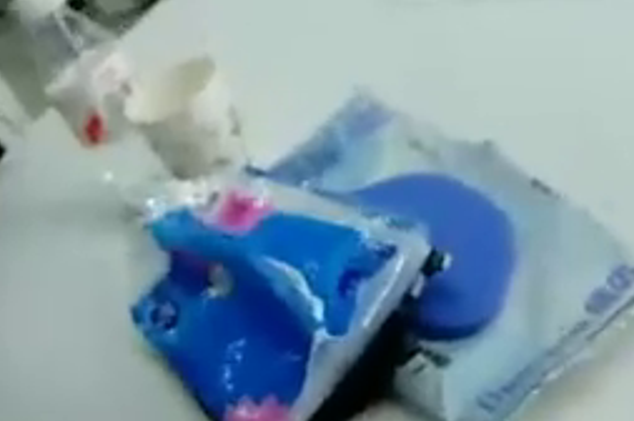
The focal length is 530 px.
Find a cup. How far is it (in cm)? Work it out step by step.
Position in the image: (184, 114)
Edges: (143, 136), (234, 106)
Apparent size = √((234 - 143)² + (136 - 106)²) = 96 px
Real size ≈ 5.7 cm
Depth = focal length · real size / apparent size = 530 · 5.7 / 96 = 31.5 cm
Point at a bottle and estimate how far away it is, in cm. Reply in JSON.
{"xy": [83, 71], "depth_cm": 31.5}
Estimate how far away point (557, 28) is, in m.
0.351
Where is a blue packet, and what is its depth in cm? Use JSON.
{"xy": [575, 284], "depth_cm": 19.5}
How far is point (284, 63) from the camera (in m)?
0.477
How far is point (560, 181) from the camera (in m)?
0.249
